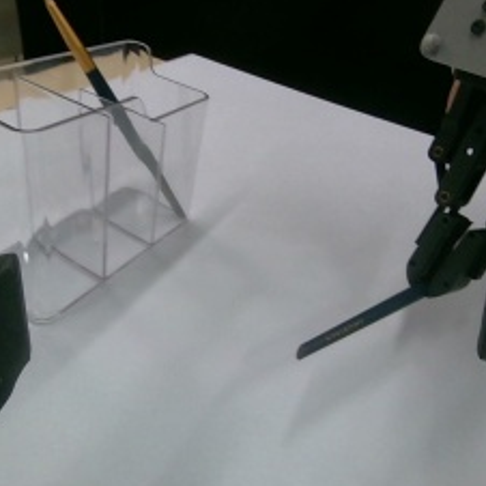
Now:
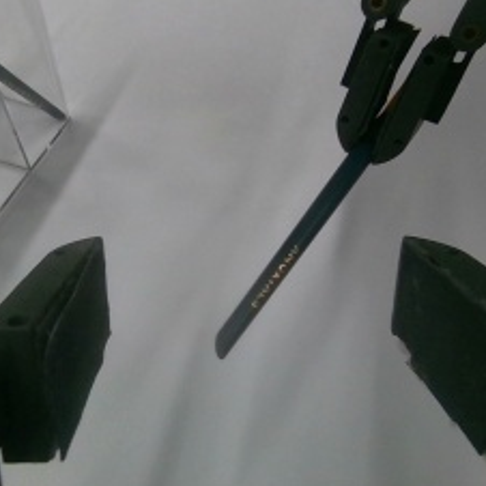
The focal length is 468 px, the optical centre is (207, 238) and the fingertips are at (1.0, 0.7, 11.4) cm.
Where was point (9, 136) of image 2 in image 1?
[142, 218]
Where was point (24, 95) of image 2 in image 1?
[164, 192]
